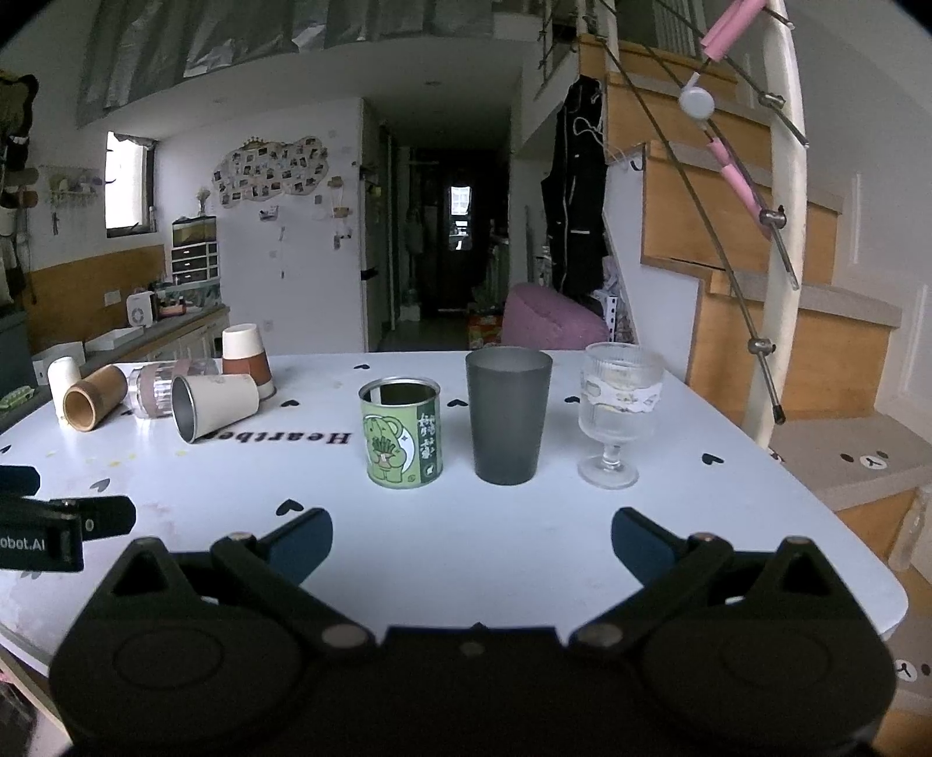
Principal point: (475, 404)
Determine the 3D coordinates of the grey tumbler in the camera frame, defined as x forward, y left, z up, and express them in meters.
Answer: (0.338, -0.026, 0.019)
